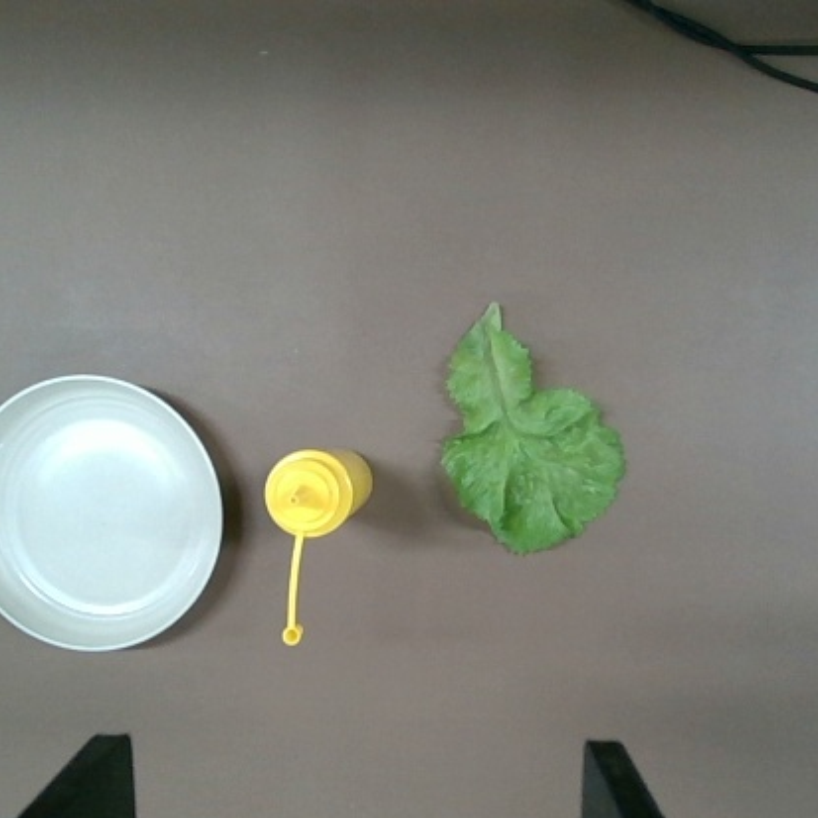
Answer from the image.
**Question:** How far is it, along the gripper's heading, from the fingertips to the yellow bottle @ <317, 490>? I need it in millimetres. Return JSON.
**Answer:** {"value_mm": 244}

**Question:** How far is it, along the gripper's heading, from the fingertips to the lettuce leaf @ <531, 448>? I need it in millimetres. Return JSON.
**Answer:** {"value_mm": 375}

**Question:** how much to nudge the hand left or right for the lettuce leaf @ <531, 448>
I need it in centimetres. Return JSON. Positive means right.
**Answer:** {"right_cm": 9.5}

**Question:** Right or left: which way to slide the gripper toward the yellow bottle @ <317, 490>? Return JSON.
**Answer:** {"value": "left"}

